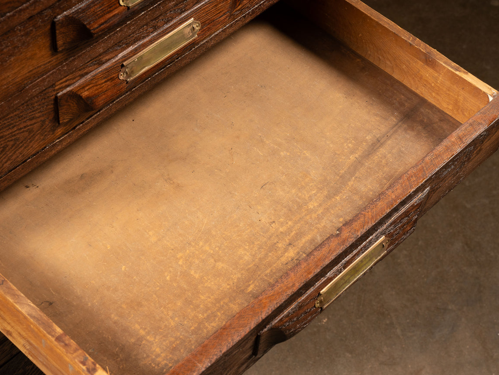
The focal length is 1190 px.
measured depth of the brass card holder located at column 159, row 50 ... 880 millimeters
